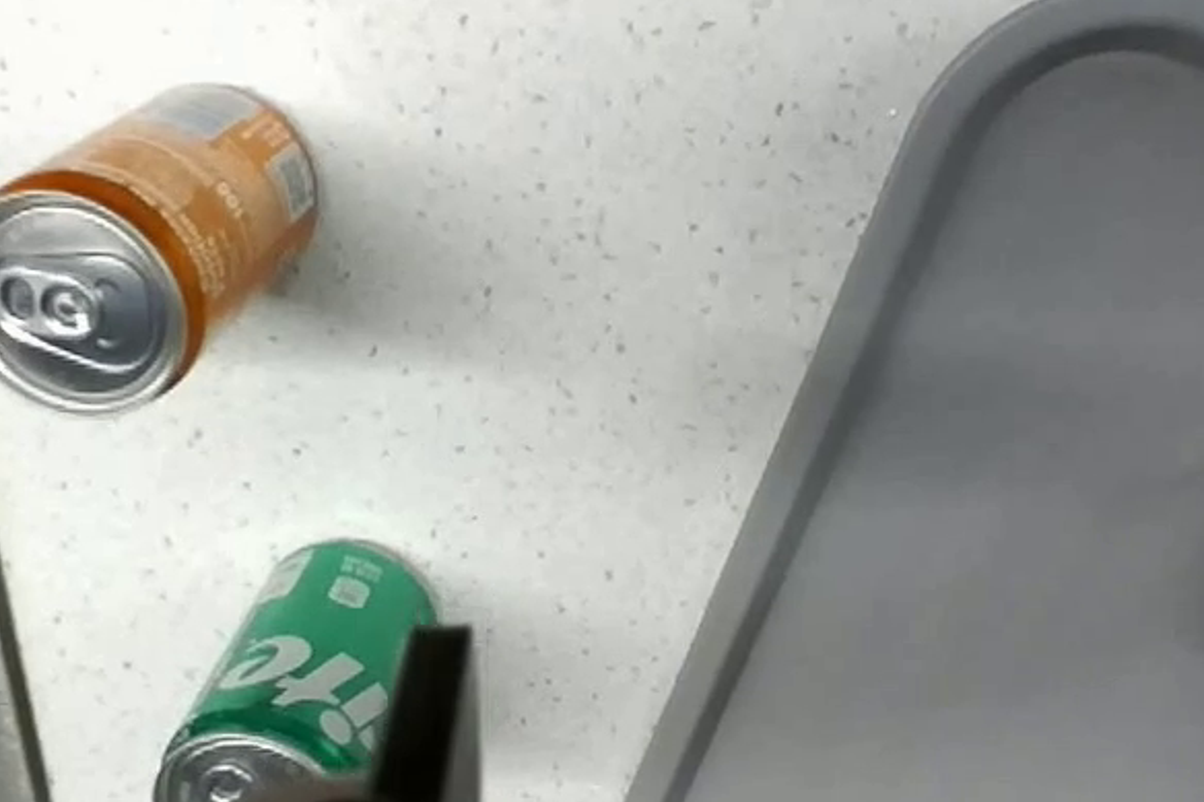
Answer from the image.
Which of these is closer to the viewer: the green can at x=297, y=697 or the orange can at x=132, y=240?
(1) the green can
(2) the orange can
2
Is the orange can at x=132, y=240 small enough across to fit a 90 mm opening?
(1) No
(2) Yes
2
